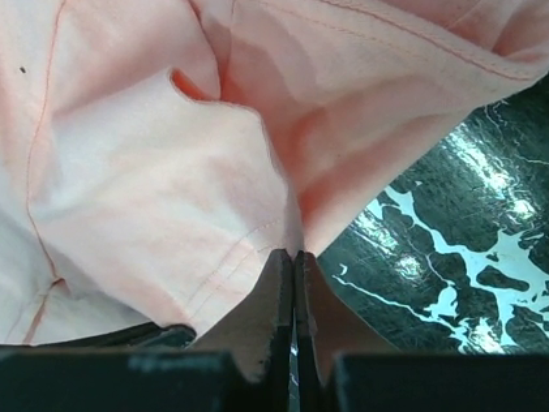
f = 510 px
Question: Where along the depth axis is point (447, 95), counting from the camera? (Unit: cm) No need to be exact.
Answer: Around 14 centimetres

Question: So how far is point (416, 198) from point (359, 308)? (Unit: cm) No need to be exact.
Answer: Around 7 centimetres

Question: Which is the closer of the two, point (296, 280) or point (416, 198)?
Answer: Point (296, 280)

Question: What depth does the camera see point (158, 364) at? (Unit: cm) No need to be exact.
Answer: Around 3 centimetres

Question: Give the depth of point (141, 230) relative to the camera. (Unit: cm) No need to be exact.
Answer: Around 24 centimetres

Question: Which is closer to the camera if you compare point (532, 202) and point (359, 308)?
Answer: Point (532, 202)

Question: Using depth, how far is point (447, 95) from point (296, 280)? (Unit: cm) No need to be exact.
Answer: Around 7 centimetres

